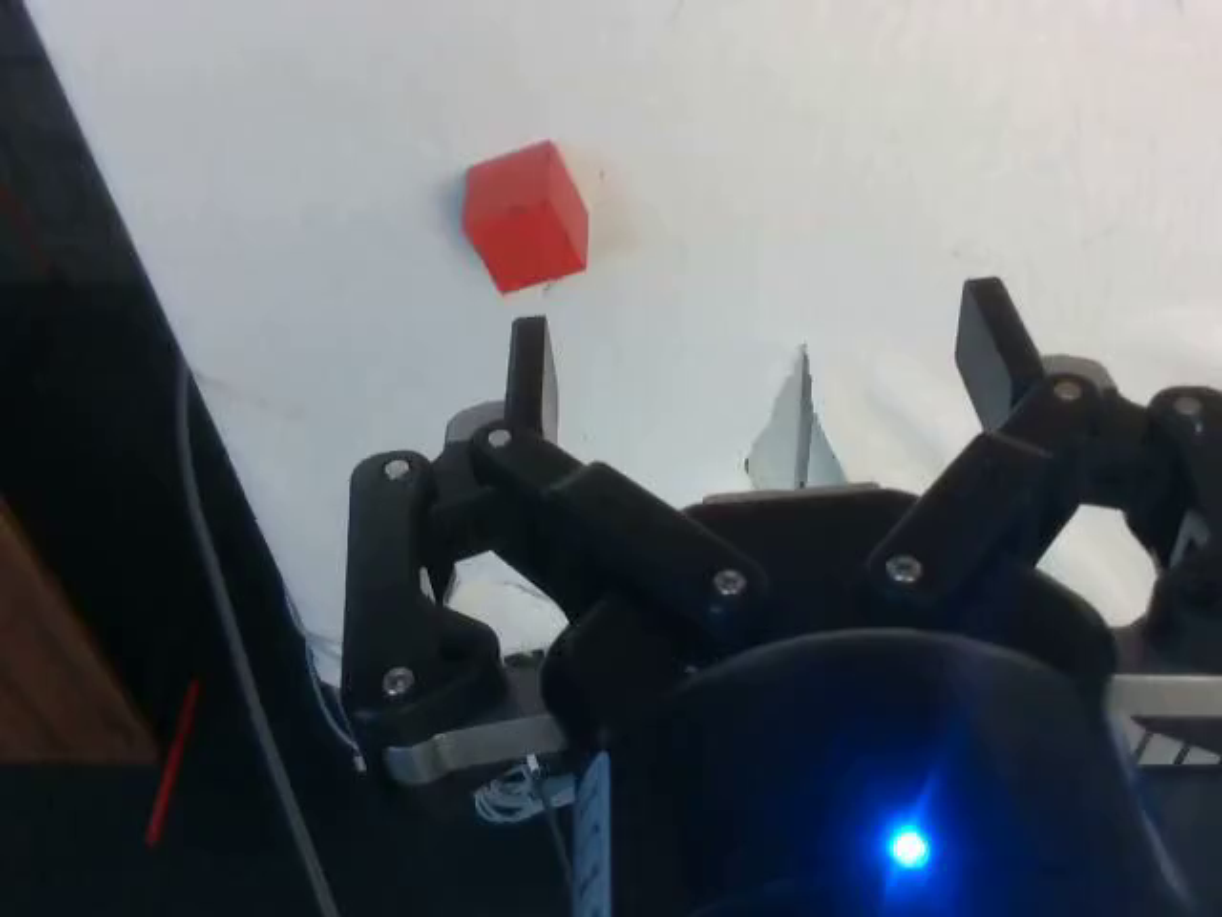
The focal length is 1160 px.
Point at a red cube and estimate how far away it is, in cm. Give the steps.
Position in the image: (526, 214)
Edges: (501, 154), (547, 282)
Size in pixels = sqrt((547 - 501)^2 + (282 - 154)^2) = 136 px
Actual size: about 6.9 cm
Depth = focal length * actual size / size in pixels = 1160 * 6.9 / 136 = 58.9 cm
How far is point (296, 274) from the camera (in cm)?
66.5
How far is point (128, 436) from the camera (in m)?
1.433
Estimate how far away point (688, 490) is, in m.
0.788
